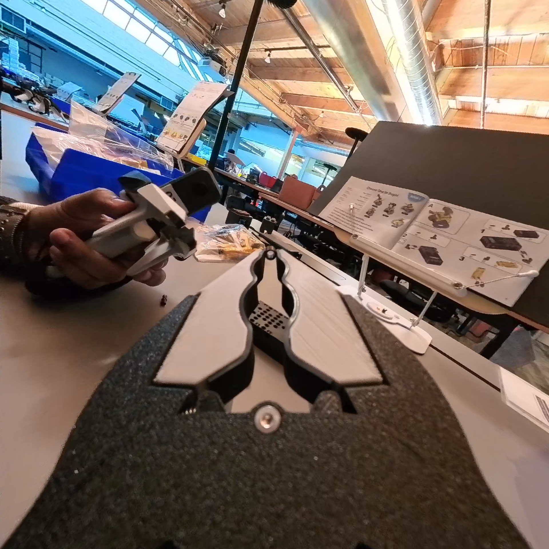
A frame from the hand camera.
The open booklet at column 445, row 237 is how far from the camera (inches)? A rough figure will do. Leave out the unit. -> 16
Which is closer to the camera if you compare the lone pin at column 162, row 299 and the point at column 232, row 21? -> lone pin at column 162, row 299
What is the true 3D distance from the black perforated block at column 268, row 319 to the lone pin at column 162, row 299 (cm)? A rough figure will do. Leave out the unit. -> 13
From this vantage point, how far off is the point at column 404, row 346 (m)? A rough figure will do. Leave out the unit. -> 0.07
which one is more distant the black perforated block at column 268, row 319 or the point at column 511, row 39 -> point at column 511, row 39
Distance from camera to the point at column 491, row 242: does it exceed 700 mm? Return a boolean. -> false
